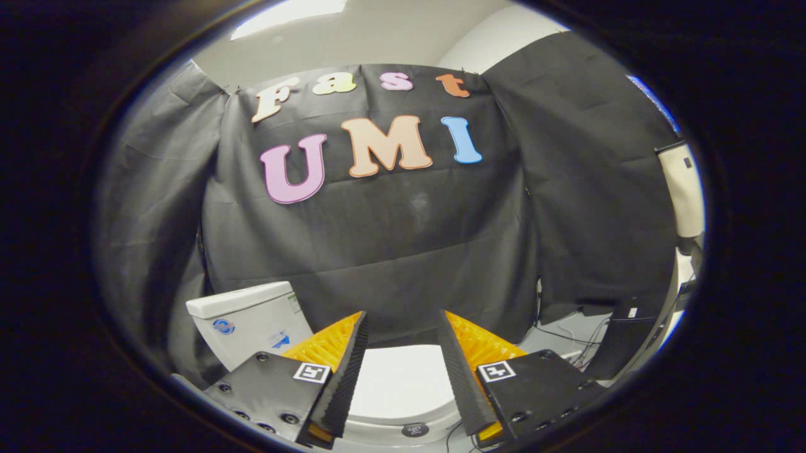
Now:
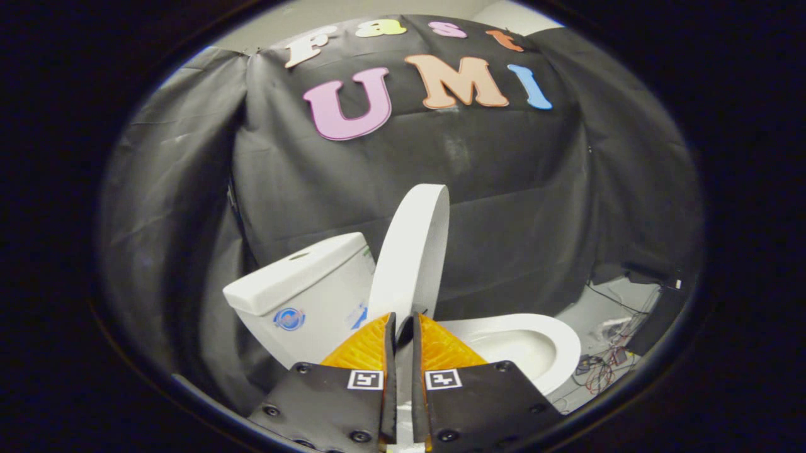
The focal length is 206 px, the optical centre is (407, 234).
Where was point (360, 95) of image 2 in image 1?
[302, 162]
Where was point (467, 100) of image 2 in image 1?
[390, 166]
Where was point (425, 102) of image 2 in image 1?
[351, 171]
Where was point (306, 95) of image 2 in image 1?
[262, 157]
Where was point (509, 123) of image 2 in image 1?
[432, 183]
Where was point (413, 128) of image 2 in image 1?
[342, 193]
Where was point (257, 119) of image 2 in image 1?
[224, 172]
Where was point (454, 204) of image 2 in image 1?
[375, 262]
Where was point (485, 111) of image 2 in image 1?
[408, 173]
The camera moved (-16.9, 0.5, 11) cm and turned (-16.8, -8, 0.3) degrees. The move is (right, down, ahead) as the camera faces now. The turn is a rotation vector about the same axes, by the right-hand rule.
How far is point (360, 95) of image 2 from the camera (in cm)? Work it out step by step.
Same point in image 1: (302, 162)
Lens distortion: too large to triangulate
Estimated depth ≈ 52.5 cm
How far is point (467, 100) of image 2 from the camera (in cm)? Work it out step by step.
Same point in image 1: (390, 166)
Lens distortion: too large to triangulate
Estimated depth ≈ 52.9 cm
